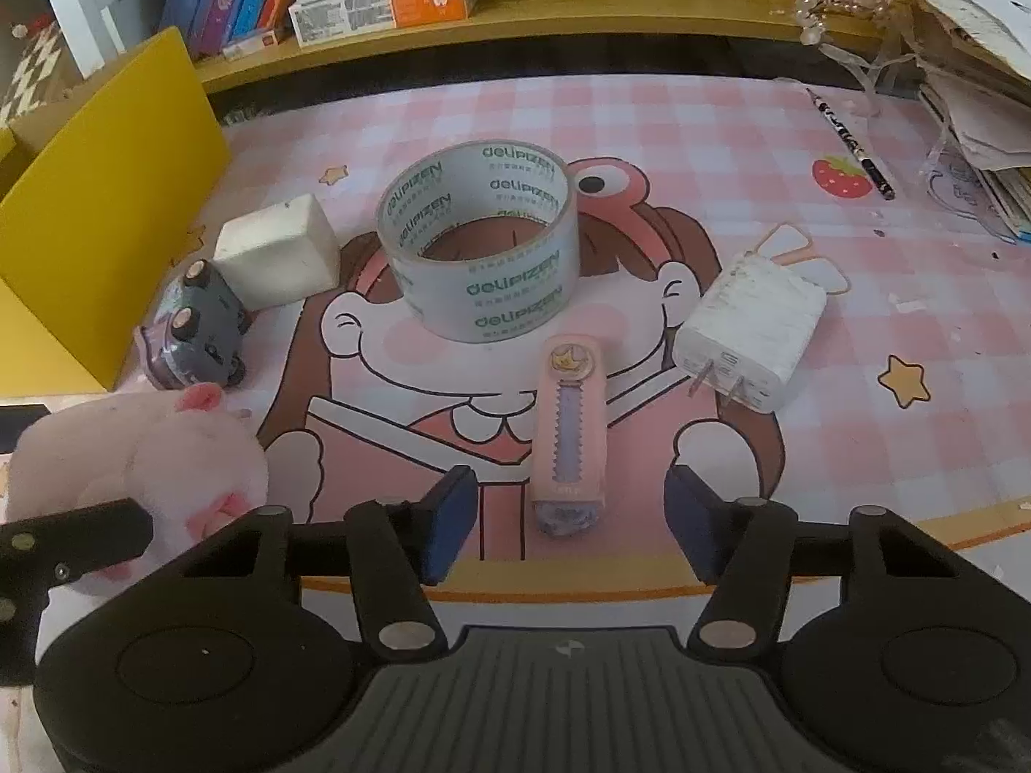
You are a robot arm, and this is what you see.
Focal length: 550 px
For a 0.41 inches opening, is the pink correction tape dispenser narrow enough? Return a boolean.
False
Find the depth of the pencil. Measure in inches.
It's roughly 11 inches from the lens.
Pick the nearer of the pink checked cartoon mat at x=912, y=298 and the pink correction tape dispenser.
The pink correction tape dispenser, it seems.
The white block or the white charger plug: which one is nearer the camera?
Looks like the white charger plug.
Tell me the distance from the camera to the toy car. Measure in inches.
Its depth is about 7 inches.
